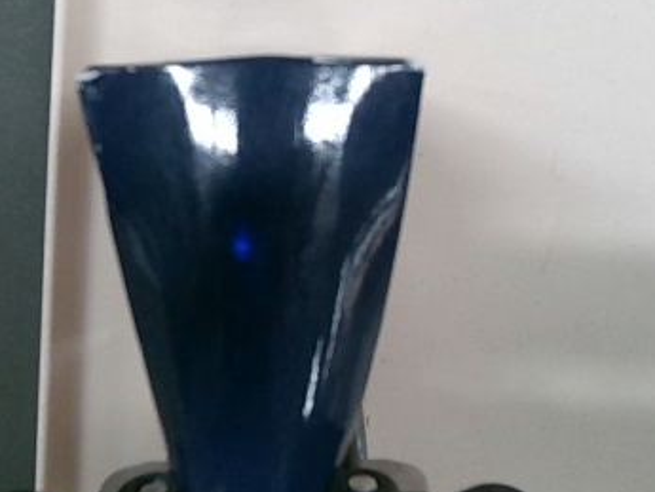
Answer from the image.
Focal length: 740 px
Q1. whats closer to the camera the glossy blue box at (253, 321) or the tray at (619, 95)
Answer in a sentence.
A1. Between the glossy blue box at (253, 321) and the tray at (619, 95), the one closer to the camera is the glossy blue box.

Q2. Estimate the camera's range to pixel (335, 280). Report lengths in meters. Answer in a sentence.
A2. Pixel (335, 280) appears at a camera distance of 0.102m.

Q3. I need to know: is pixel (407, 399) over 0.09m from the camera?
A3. Yes.

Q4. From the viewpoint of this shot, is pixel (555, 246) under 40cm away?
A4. Yes.

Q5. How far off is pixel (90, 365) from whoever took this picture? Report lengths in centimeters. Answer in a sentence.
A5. The camera is separated from pixel (90, 365) by 21.4cm.

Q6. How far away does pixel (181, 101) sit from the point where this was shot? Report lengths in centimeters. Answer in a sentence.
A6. Pixel (181, 101) is at a depth of 9.7cm.

